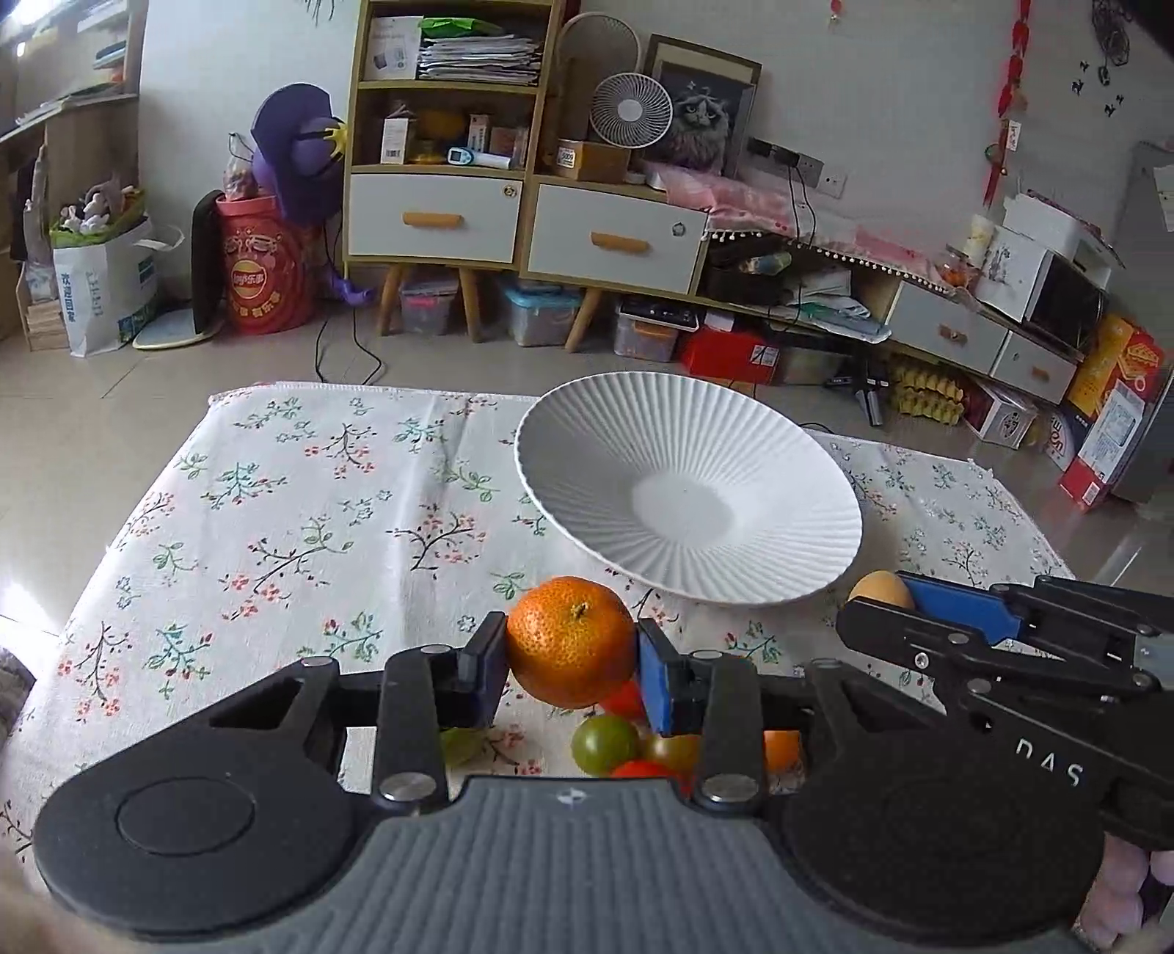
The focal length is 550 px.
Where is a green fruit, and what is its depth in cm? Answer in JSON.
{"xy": [605, 743], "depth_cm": 19.1}
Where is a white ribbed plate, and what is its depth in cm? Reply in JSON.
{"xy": [674, 478], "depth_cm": 34.5}
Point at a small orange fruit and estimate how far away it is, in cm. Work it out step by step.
Pixel: (569, 634)
Opposite edges: (514, 672), (627, 611)
Apparent size = √((627 − 514)² + (672 − 611)²) = 128 px
Physical size ≈ 3.3 cm
Depth = focal length × physical size / apparent size = 550 × 3.3 / 128 = 14.2 cm
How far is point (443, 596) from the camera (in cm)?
25.4
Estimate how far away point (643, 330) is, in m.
1.184
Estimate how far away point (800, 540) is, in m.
0.288
